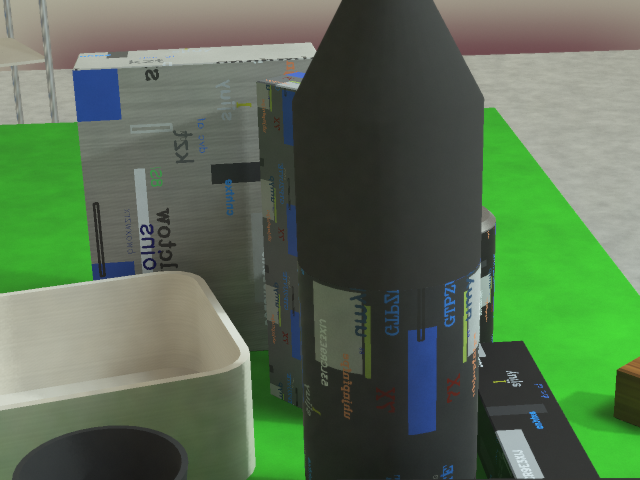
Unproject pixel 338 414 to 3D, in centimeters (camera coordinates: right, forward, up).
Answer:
(0.9, 55.1, -8.3)

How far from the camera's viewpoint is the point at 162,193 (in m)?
0.779

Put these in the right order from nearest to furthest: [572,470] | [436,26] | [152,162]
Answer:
[436,26]
[572,470]
[152,162]

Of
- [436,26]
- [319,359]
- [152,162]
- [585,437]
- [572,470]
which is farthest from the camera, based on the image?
[152,162]

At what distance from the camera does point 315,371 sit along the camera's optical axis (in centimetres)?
55.5

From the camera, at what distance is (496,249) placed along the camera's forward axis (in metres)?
1.008

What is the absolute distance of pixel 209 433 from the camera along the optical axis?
64.3 centimetres

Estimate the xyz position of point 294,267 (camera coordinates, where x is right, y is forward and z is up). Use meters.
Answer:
(-0.016, 0.711, -0.017)

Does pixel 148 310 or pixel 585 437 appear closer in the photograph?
pixel 585 437

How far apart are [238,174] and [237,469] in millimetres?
213

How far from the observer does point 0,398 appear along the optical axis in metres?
0.762

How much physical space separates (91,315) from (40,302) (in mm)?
35

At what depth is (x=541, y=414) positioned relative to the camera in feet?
2.122

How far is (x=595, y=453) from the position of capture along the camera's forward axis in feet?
2.240

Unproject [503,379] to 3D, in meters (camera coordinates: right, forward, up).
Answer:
(0.108, 0.688, -0.082)

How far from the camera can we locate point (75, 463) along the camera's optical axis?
559 mm

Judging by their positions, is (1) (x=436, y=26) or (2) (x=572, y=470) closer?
(1) (x=436, y=26)

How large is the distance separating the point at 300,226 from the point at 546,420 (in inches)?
7.74

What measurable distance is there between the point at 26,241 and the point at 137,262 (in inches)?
11.90

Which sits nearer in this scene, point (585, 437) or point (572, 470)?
point (572, 470)

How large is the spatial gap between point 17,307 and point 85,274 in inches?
8.92

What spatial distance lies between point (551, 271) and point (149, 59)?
38.4 centimetres

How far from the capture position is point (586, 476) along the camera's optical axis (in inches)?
23.04
